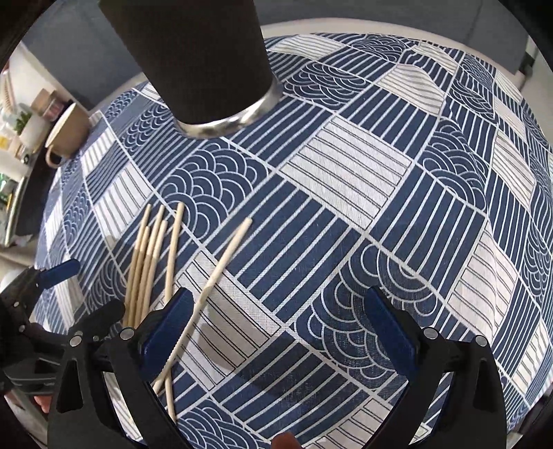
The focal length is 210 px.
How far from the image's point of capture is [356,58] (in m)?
0.180

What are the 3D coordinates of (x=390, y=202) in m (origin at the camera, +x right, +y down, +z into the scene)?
(0.077, -0.018, 0.127)

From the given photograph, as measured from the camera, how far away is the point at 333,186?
13.7 centimetres

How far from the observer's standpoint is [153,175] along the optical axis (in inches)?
6.70

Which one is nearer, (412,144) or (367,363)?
(367,363)

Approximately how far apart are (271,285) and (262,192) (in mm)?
62

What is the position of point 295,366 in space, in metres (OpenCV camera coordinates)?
(0.012, 0.082, 0.108)

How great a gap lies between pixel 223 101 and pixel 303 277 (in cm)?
14.5

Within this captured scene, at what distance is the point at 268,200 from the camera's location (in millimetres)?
142

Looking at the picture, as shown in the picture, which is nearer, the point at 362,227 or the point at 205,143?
the point at 362,227

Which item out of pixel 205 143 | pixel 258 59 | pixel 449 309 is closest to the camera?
pixel 449 309

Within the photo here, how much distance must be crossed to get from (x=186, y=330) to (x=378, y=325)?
0.391 ft

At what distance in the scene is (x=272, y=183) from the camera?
14.5 cm

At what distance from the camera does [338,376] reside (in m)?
0.102

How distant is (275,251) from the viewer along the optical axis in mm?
131

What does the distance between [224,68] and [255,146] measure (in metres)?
0.068

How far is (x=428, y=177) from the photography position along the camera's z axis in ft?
0.414

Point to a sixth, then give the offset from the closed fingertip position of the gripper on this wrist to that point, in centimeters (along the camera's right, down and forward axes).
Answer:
[221,266], offset (-3.6, -1.3, 0.4)
